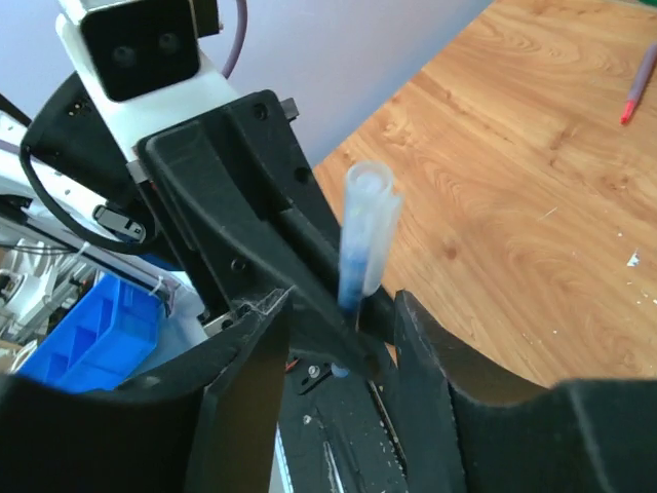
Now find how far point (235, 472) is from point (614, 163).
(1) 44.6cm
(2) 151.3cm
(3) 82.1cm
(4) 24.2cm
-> 1
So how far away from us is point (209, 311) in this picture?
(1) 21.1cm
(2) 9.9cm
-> 1
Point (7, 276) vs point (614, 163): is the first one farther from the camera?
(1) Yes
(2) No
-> 1
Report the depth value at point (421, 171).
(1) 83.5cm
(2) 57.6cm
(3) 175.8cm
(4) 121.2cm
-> 2
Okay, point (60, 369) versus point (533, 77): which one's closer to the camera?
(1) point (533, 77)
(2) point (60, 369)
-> 1
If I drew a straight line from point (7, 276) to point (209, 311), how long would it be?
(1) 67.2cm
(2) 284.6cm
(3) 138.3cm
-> 3
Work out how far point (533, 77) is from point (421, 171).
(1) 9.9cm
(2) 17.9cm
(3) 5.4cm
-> 2
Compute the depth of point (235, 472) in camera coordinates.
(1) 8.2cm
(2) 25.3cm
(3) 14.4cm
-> 1
